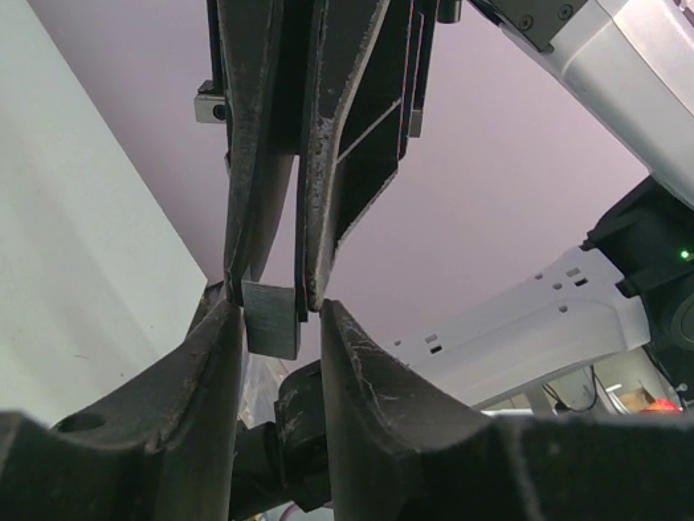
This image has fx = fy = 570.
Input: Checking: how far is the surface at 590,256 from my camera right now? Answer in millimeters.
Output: Depth: 403 mm.
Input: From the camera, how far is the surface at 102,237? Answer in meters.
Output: The camera is 0.475 m from the surface at 102,237.
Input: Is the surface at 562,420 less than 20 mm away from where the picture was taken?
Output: No.
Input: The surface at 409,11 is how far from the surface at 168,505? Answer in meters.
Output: About 0.146 m apart.
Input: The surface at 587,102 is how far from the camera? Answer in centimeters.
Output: Approximately 29.7 cm.
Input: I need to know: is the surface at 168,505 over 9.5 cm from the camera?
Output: No.
